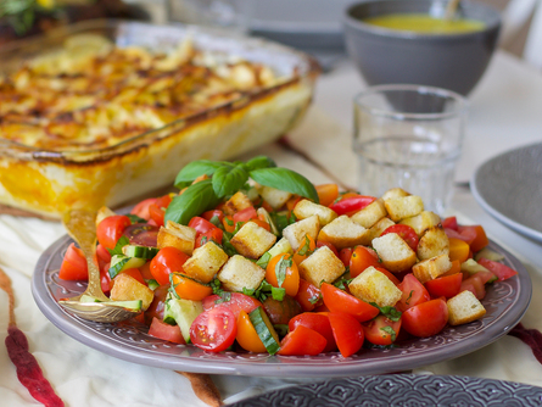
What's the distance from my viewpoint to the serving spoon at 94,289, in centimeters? 68.8 centimeters.
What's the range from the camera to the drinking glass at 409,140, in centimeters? 88.2 centimeters.
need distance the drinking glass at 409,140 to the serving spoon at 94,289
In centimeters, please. 30.5 centimeters.
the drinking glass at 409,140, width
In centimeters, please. 8.5 centimeters.
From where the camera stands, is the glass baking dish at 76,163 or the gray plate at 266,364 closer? The gray plate.
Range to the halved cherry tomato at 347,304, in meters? 0.647 meters.
